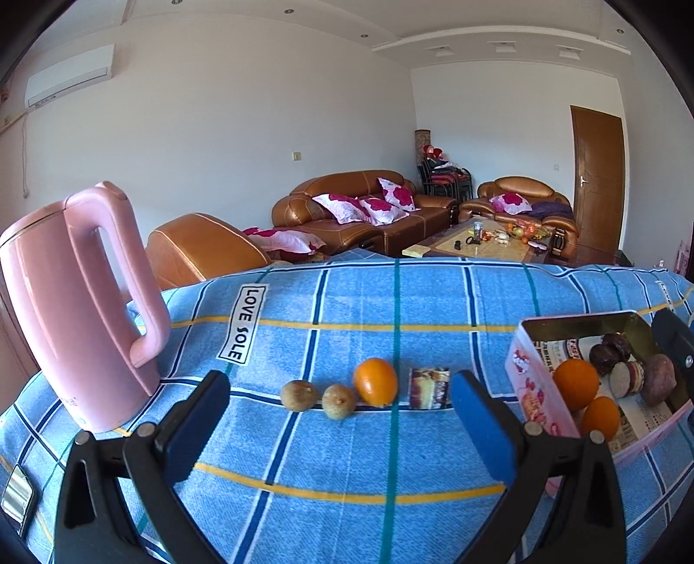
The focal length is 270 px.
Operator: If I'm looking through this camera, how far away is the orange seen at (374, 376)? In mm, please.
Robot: The orange seen at (374, 376) sits about 195 mm away.
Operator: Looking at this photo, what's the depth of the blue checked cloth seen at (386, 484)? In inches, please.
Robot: Approximately 5.3 in.
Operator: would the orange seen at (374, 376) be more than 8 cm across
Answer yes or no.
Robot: No.
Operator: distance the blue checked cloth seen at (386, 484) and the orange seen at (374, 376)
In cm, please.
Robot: I'd say 8.3 cm.
